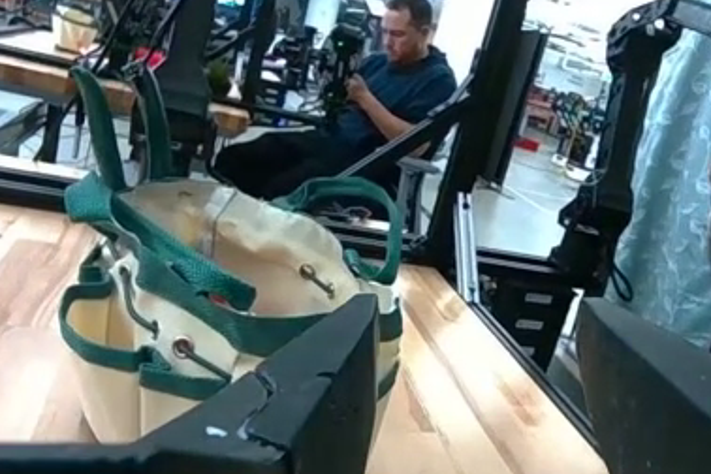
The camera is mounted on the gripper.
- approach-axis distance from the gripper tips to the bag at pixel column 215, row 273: 14.3 cm
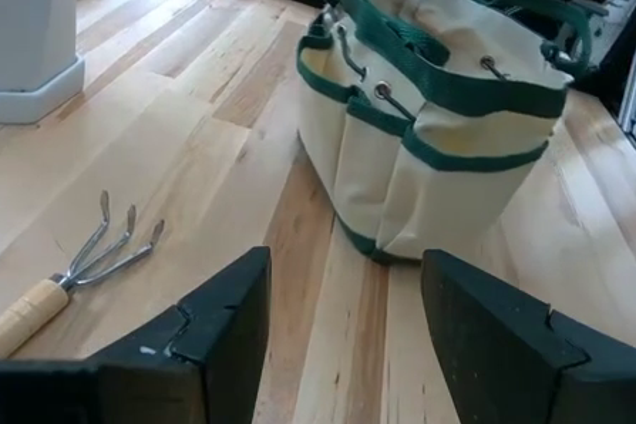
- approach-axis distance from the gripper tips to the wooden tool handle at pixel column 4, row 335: 7.7 cm
